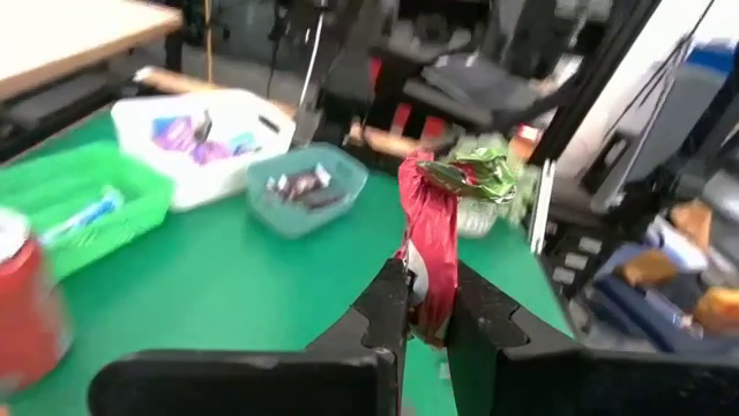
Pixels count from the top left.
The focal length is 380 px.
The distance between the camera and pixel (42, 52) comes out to 0.62 m.
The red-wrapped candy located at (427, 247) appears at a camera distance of 0.09 m.
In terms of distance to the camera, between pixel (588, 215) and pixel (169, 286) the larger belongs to pixel (588, 215).
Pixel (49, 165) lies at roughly 0.38 m from the camera.
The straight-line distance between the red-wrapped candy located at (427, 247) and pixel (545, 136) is 0.61 m.
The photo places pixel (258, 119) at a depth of 0.57 m.
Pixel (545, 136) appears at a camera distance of 0.62 m.
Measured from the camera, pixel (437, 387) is 0.36 m away.
